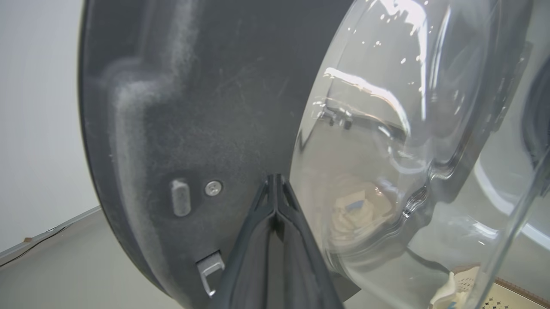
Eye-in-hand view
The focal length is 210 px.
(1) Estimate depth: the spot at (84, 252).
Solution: approximately 463 millimeters
